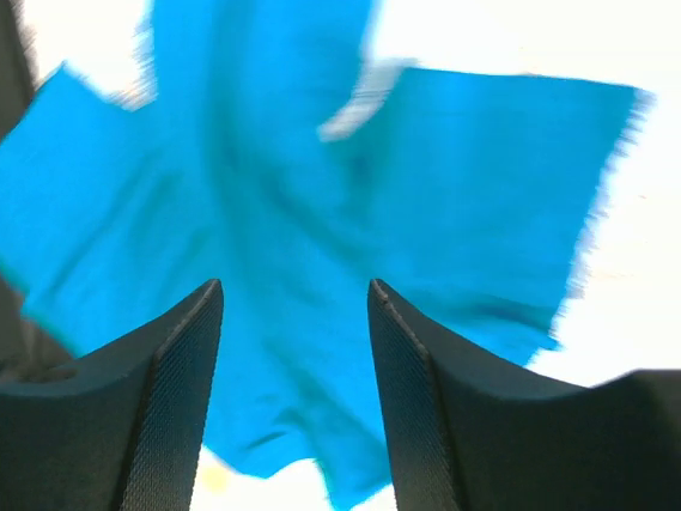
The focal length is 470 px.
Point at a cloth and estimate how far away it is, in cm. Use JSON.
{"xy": [104, 208], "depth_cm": 33.6}
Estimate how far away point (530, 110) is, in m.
0.252
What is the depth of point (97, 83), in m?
0.316
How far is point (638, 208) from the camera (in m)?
0.250
